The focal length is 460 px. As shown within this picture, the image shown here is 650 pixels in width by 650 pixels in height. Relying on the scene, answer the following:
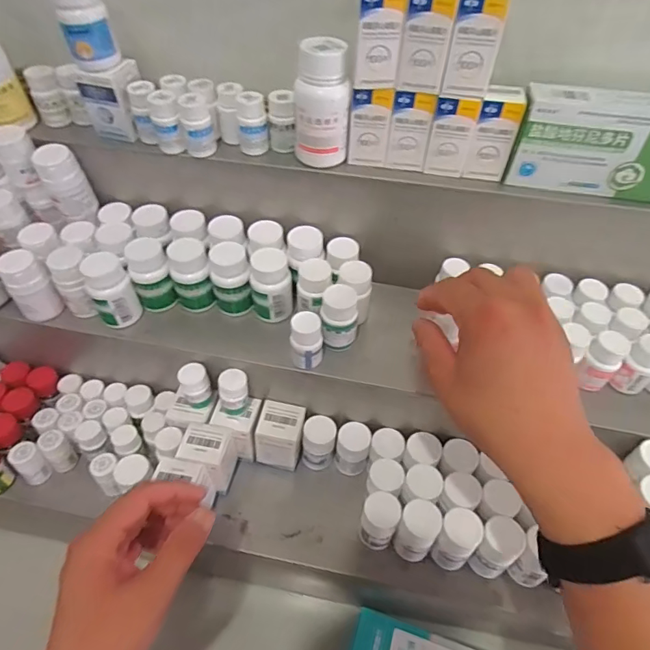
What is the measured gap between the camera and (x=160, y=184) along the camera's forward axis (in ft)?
1.499

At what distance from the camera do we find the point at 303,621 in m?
0.491

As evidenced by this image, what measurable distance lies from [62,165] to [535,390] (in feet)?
1.391

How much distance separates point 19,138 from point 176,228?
149 mm

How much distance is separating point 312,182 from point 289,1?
15.0 centimetres

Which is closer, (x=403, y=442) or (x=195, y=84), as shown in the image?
(x=195, y=84)

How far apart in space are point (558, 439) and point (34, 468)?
458mm

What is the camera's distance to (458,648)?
0.443 m

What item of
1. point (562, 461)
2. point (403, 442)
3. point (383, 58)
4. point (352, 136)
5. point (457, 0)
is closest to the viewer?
point (562, 461)

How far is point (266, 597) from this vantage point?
1.671 feet

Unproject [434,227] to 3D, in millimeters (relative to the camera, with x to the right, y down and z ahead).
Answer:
(106, -94, 445)

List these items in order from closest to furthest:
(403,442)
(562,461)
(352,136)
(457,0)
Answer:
1. (562,461)
2. (457,0)
3. (352,136)
4. (403,442)

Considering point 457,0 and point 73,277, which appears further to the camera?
point 73,277

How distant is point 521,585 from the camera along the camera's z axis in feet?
1.321

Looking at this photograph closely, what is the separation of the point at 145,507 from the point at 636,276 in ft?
1.526

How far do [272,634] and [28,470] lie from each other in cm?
30.0

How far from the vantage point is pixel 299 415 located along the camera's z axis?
448 mm

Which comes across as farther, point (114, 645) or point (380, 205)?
point (380, 205)

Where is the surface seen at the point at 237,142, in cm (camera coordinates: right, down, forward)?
(-8.0, -16.6, 41.8)

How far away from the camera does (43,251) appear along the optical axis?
1.393 ft

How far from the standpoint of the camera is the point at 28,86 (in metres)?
0.409

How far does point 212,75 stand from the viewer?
41.6cm

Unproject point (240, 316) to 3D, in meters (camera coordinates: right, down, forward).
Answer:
(-0.085, -0.009, 0.456)
